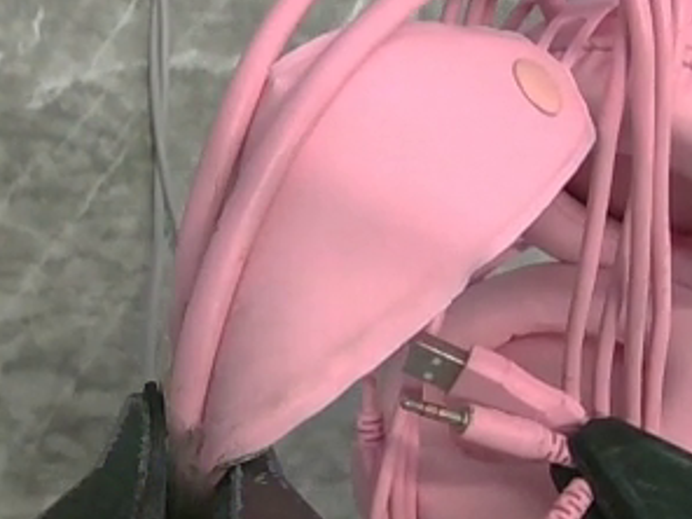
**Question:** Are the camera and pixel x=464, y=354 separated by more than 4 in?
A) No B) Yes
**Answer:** B) Yes

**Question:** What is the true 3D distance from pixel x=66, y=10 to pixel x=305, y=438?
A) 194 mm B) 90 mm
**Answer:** A) 194 mm

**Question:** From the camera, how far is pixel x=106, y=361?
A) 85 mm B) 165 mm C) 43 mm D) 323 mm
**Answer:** D) 323 mm

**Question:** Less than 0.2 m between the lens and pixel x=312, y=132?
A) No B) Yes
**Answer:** B) Yes

